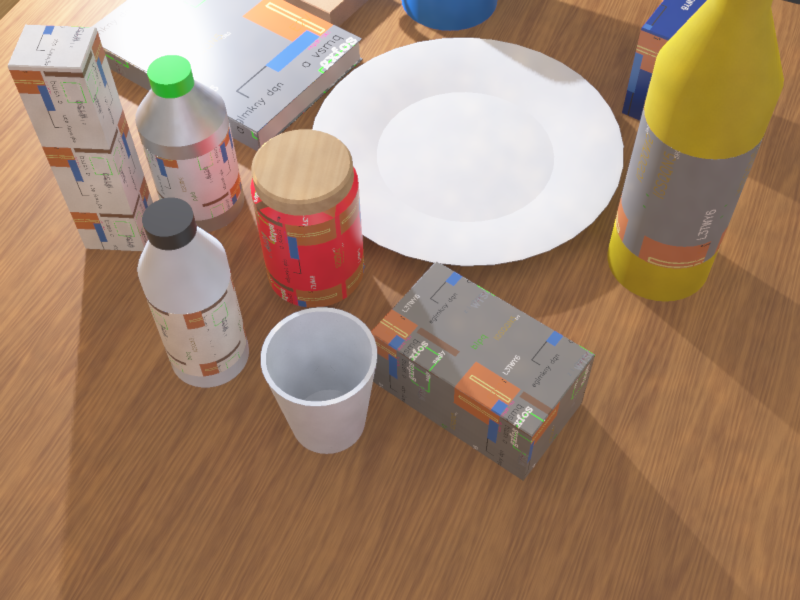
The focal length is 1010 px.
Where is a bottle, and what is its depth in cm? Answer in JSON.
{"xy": [191, 296], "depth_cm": 61.3}
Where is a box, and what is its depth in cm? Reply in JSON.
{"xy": [83, 132], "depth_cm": 66.5}
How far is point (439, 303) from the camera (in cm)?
66.0
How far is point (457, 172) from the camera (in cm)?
80.6
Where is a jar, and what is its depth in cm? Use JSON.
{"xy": [308, 217], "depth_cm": 65.3}
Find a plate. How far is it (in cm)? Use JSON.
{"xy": [474, 150], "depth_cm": 82.0}
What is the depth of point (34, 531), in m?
0.638
